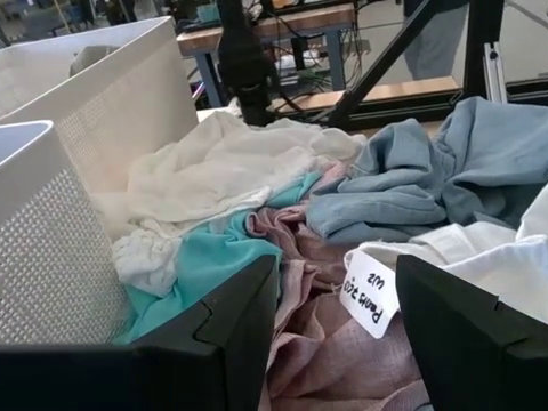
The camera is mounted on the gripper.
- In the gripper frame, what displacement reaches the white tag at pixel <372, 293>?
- 2.4 cm to the right; 5.6 cm down; 7.6 cm forward
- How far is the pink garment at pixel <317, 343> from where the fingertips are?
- roughly 10.9 cm
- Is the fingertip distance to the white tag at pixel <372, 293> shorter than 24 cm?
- yes
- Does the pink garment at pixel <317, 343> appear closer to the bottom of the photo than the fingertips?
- yes
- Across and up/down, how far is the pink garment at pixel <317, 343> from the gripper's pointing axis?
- 0.5 cm to the left; 8.4 cm down
